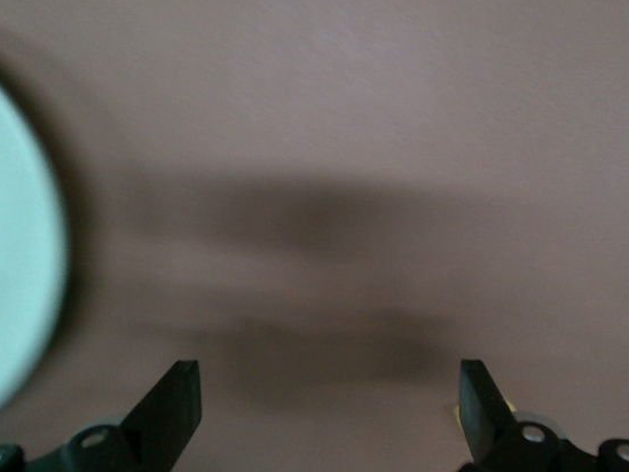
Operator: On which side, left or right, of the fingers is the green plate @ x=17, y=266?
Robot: left
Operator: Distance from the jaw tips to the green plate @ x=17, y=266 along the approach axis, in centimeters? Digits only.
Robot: 2.8
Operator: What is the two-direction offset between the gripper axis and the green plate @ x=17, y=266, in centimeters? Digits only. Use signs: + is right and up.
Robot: (-13.7, 3.2)
